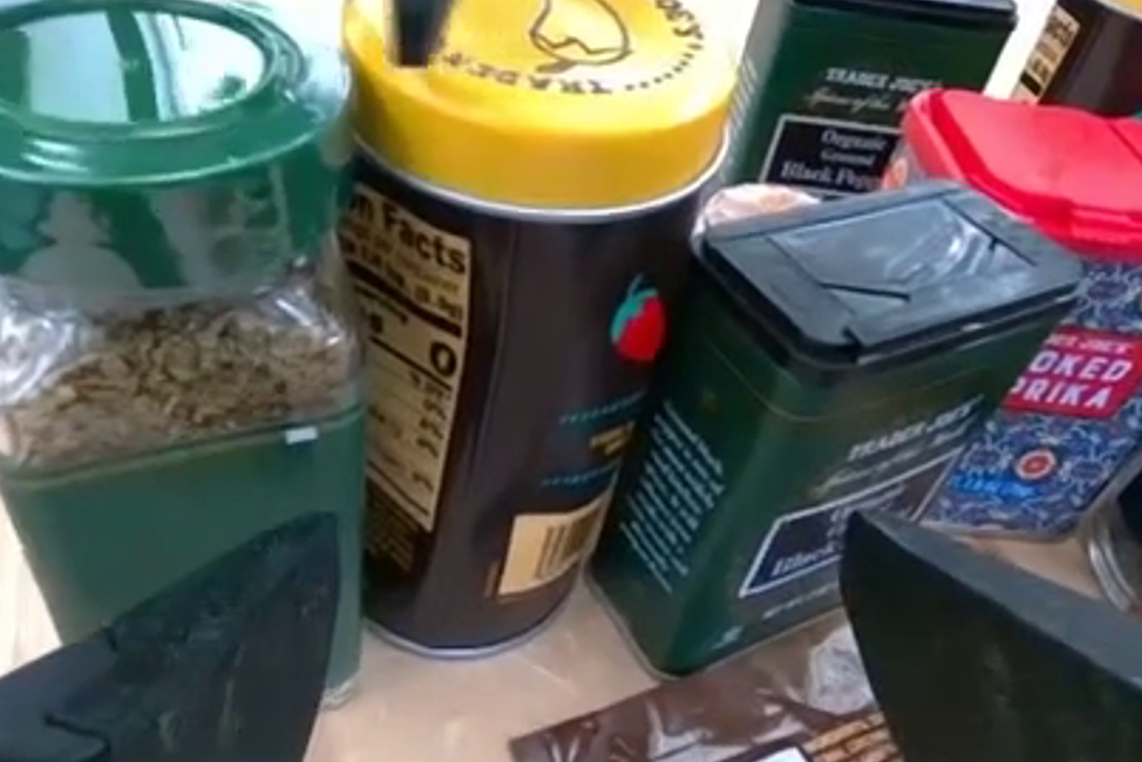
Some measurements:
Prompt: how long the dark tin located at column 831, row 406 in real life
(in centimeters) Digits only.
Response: 9.3

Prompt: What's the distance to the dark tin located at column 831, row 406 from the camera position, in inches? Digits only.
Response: 4.8

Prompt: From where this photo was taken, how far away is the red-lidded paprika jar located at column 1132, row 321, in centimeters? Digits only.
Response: 16.3

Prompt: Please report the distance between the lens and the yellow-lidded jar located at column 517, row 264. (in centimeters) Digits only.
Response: 10.5

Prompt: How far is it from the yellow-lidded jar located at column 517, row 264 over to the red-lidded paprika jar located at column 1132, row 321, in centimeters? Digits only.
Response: 12.4

